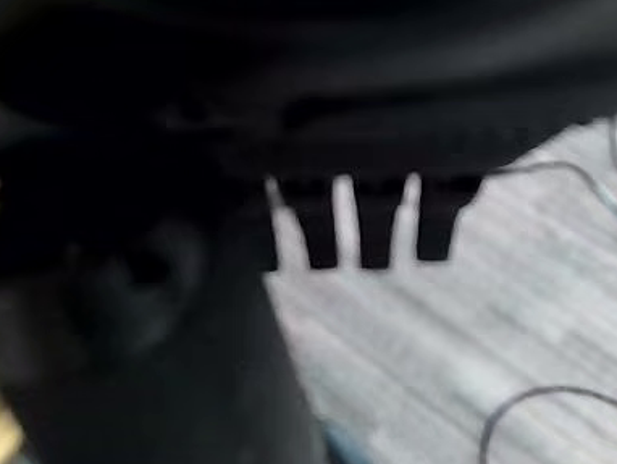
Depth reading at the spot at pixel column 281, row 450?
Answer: roughly 9.4cm
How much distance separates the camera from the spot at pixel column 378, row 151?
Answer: roughly 6.6cm
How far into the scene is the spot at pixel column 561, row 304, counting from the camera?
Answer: roughly 50.6cm
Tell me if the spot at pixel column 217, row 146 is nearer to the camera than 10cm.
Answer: yes
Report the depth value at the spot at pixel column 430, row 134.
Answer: roughly 6.2cm
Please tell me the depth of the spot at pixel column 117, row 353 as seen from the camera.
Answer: roughly 7.1cm
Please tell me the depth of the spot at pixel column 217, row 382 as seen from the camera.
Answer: roughly 8.1cm
